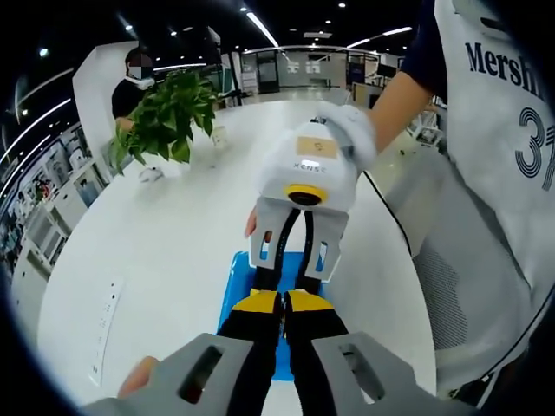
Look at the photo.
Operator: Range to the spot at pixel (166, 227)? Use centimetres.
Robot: approximately 37.7 centimetres
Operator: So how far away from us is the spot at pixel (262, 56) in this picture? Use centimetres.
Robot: approximately 438.4 centimetres
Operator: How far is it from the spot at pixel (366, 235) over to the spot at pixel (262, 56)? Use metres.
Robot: approximately 6.471 metres
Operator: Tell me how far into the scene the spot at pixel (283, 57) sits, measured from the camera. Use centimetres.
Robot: approximately 435.6 centimetres
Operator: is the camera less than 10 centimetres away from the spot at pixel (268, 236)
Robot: no
